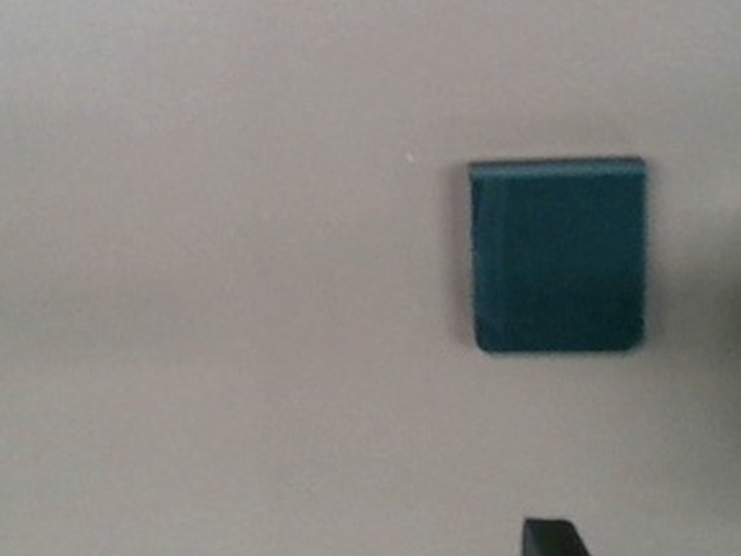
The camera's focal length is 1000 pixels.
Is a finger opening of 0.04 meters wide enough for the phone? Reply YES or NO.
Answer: NO
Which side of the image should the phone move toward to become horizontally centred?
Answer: left
